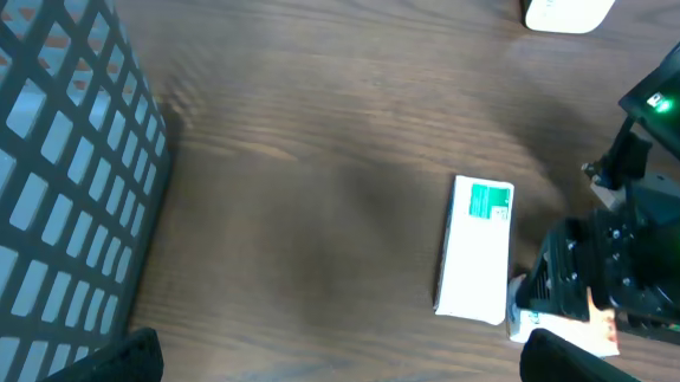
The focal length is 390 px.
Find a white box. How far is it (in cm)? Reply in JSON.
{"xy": [477, 248], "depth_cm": 31.4}
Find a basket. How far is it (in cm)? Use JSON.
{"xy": [43, 177], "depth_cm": 18.5}
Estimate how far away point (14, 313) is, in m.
0.177
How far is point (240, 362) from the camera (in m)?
0.301
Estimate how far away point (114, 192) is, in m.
0.254
